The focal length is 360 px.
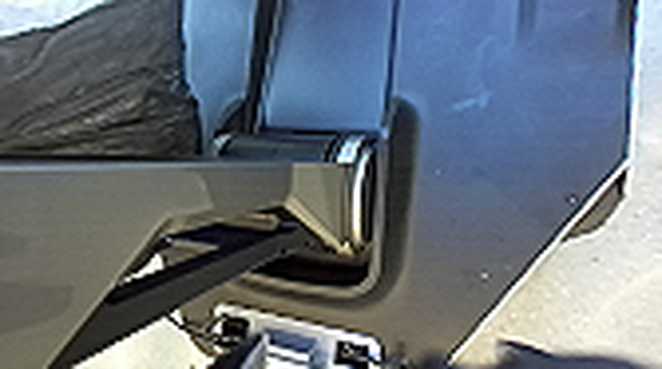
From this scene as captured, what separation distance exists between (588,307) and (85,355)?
0.70 meters

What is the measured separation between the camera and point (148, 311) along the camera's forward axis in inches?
6.60

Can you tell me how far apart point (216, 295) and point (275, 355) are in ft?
0.39

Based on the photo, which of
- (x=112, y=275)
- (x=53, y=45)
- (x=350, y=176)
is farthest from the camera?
(x=350, y=176)

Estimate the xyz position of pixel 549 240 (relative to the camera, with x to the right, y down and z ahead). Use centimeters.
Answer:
(20.6, 5.3, 33.7)

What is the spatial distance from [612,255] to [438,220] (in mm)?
397

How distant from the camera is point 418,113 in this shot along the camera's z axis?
0.38 m

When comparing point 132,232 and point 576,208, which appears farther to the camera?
point 576,208

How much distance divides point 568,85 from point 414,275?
240mm

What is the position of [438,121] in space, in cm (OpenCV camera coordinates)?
(11.2, -6.6, 37.5)

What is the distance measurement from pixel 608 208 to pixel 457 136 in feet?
0.52

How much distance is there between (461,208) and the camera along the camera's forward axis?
36.3 centimetres

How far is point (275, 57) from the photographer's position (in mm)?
485

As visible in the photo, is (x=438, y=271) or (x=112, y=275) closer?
(x=112, y=275)

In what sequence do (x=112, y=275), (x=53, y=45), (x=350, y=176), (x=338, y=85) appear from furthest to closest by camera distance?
(x=338, y=85) > (x=350, y=176) > (x=53, y=45) > (x=112, y=275)

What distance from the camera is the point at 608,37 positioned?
33.3cm

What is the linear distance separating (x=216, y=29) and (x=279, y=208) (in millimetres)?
338

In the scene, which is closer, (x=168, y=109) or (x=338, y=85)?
(x=168, y=109)

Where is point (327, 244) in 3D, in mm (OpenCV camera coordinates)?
(-4, 54, 325)

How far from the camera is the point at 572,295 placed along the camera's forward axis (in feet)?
1.95

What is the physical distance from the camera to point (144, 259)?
0.544 ft

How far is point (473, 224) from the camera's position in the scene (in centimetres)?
36.0

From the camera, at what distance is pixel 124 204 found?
0.14 metres
